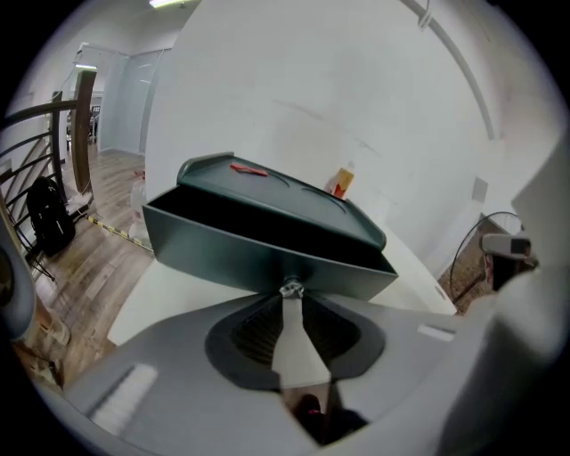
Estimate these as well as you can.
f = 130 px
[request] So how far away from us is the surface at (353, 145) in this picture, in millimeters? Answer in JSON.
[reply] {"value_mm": 491}
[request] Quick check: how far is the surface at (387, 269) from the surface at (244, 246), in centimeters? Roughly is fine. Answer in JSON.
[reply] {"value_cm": 17}
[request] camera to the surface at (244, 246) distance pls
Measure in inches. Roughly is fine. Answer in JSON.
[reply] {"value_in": 4}
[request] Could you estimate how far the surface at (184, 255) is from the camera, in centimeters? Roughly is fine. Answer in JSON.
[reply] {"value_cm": 11}
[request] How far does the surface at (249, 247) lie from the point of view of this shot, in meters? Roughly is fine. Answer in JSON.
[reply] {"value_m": 0.10}
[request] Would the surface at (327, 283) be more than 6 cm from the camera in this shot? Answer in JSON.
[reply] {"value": true}
